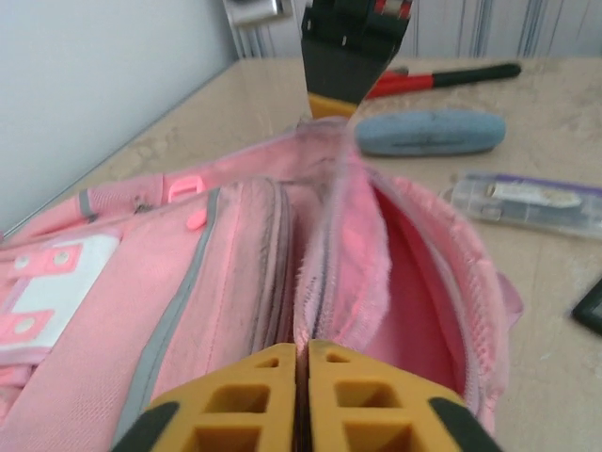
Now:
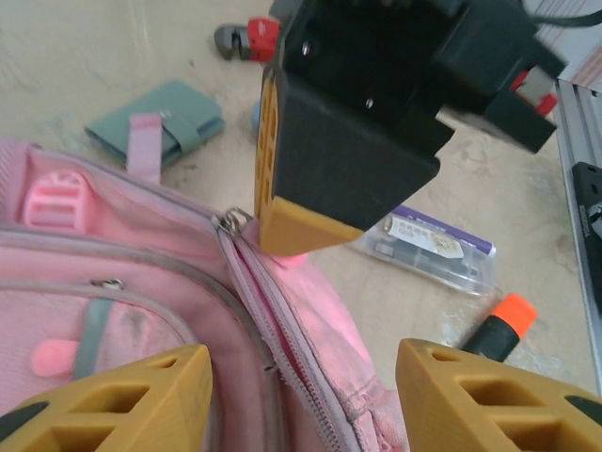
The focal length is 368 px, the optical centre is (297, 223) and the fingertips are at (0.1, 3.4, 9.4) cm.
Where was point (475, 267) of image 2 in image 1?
[598, 214]
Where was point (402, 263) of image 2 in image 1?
[511, 219]
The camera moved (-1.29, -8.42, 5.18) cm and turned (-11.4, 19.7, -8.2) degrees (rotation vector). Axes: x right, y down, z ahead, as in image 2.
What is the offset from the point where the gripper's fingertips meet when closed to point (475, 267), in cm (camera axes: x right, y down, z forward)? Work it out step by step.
Same point in image 1: (598, 214)
Lens distortion: small
Corrected for the turn = (598, 214) rotated by (11.4, -19.7, 8.2) degrees = (434, 176)
Shift in y = 176 - 267 = -91 px
Pixels from centre = 176 - 223 = -47 px
Depth = (focal length * move down - pixels from centre * move ahead) / shift = (368 * (-8.42) - (-47) * 5.18) / (-91) = (-3098.56 - (-243.46)) / (-91) = -2855.1 / (-91) = 31.4 cm
Right of the camera ~ 15.4 cm
Down from the camera ~ 3.8 cm
From the fingertips = (right, down, depth) - fingertips = (15.4, 3.8, 31.4) - (0.1, 3.4, 9.4) = (15.3, 0.4, 22.0) cm
If I closed now, would that point be between the fingertips? no
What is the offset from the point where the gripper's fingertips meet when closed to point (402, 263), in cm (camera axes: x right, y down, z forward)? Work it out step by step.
Same point in image 1: (511, 219)
Lens distortion: small
Corrected for the turn = (511, 219) rotated by (11.4, -19.7, 8.2) degrees = (370, 168)
Shift in y = 168 - 263 = -95 px
Pixels from centre = 168 - 223 = -55 px
Depth = (focal length * move down - pixels from centre * move ahead) / shift = (368 * (-8.42) - (-55) * 5.18) / (-95) = (-3098.56 - (-284.9)) / (-95) = -2813.66 / (-95) = 29.6 cm
Right of the camera = (x - centre x) * depth / focal length = (402 - 297) * 29.6 / 368 = 8.4 cm
Down from the camera = (y - centre y) * depth / focal length = (263 - 223) * 29.6 / 368 = 3.2 cm
From the fingertips = (right, down, depth) - fingertips = (8.4, 3.2, 29.6) - (0.1, 3.4, 9.4) = (8.3, -0.2, 20.2) cm
If I closed now, would that point be between the fingertips? no
